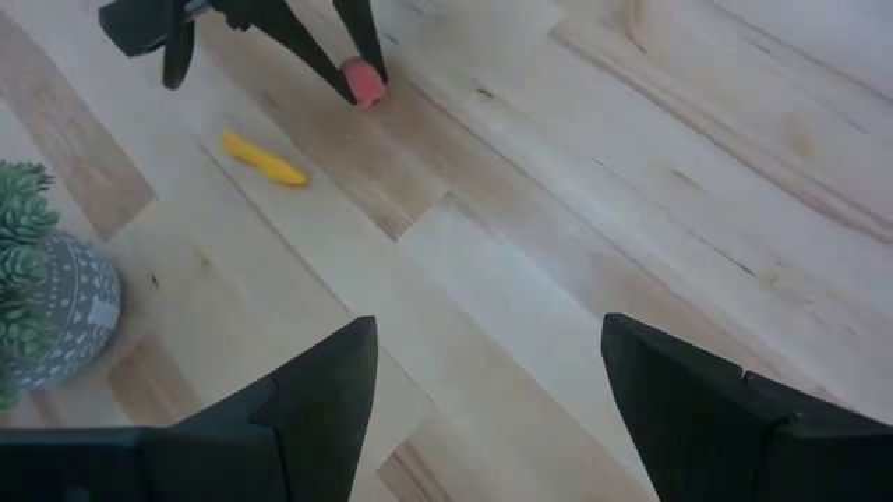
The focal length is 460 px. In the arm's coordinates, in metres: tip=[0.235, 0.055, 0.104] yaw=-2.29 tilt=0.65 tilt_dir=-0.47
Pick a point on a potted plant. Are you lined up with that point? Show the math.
Potted plant: at (60, 286)
Going straight down, the gripper lands at: (514, 356)
Gap right in the picture ≈ -0.225 m
Gap up in the picture ≈ 0.032 m
Picture right, in the arm's axes = (cos(yaw), sin(yaw)) = (cos(-2.29), sin(-2.29)) = (-0.659, -0.752)
Picture up, in the arm's axes = (-sin(yaw), cos(yaw)) = (0.752, -0.659)
Move = gap right * picture right + gap up * picture up = -0.225 * (-0.659, -0.752) + 0.032 * (0.752, -0.659) = (0.172, 0.148) m
Goal = tip + move = (0.235, 0.055) + (0.172, 0.148) = (0.407, 0.203) m
Length of the move = sqrt(0.172^2 + 0.148^2) = 0.227 m
Lined up (within 0.02 m)? 0.227 >= 0.02, so no
